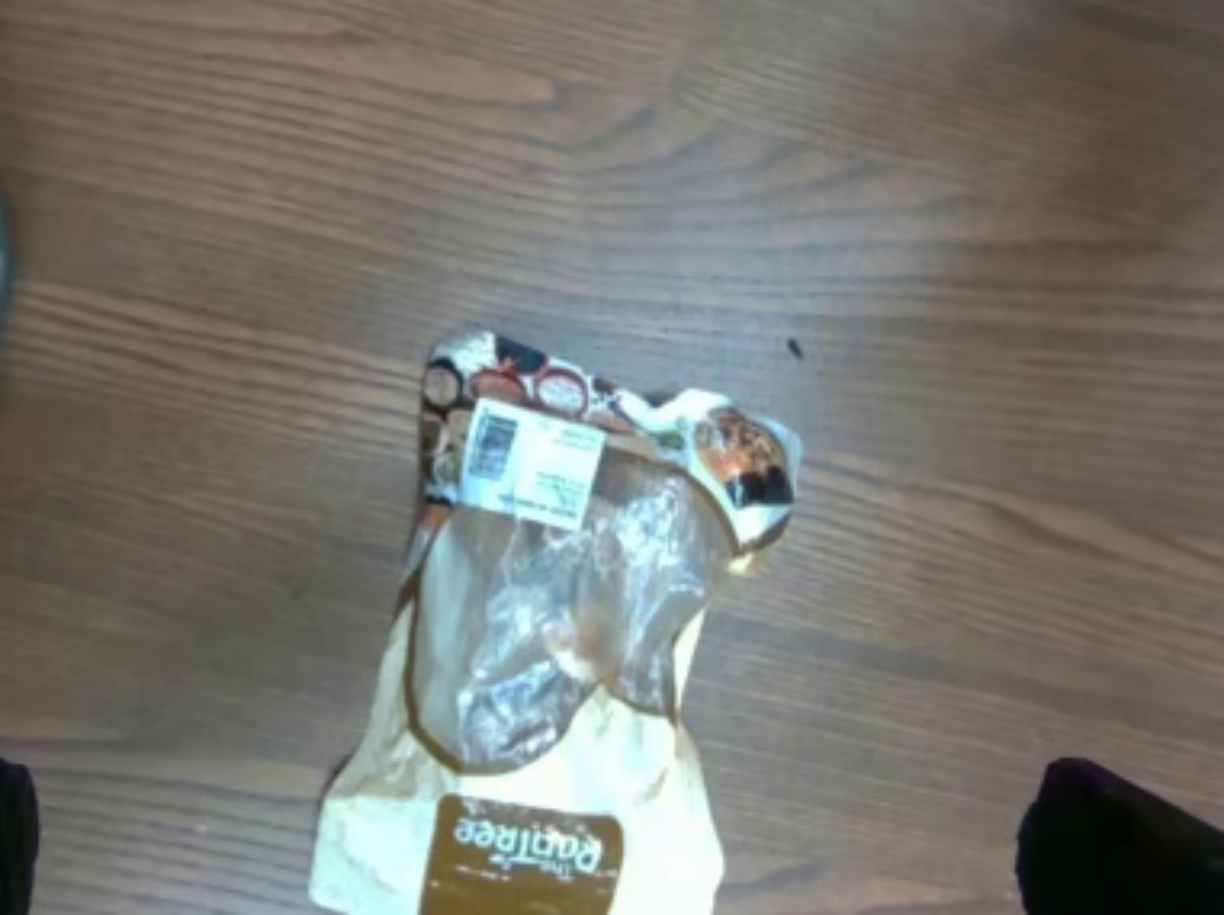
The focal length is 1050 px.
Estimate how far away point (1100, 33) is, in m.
0.43
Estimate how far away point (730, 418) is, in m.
0.41
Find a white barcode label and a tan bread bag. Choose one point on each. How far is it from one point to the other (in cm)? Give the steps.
White barcode label: at (531, 454), depth ≈ 37.8 cm
Tan bread bag: at (518, 823), depth ≈ 37.4 cm
Difference in the image plane ≈ 13.2 cm
Depth difference = 37.8 − 37.4 = 0.4 cm
Distance = √(difference in the image plane² + depth difference²) = √(13.2² + 0.4²) = 13.2 cm
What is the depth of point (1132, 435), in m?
0.43
